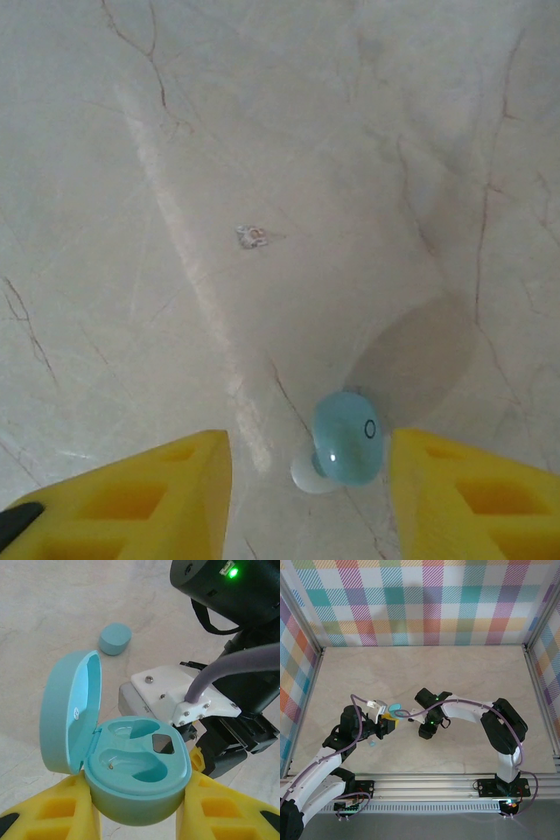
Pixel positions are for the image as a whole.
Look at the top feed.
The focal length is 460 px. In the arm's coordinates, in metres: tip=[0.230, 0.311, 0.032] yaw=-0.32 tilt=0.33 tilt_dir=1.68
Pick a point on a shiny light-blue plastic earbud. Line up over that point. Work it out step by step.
Shiny light-blue plastic earbud: pixel (348, 438)
Going straight down, the gripper lands at: (316, 425)
Gap right in the image ~ 0.008 m
Gap up in the image ~ -0.001 m
Image right, in the arm's axes = (cos(yaw), sin(yaw)) = (cos(-0.32), sin(-0.32)) = (0.949, -0.315)
Image up, in the arm's axes = (-sin(yaw), cos(yaw)) = (0.315, 0.949)
Move = gap right * image right + gap up * image up = 0.008 * (0.949, -0.315) + (-0.001) * (0.315, 0.949) = (0.007, -0.003) m
Target = tip + move = (0.230, 0.311) + (0.007, -0.003) = (0.237, 0.308) m
Length of the move = sqrt(0.007**2 + (-0.003)**2) = 0.008 m
Already lined up (within 0.02 m)? 0.008 < 0.02, so yes
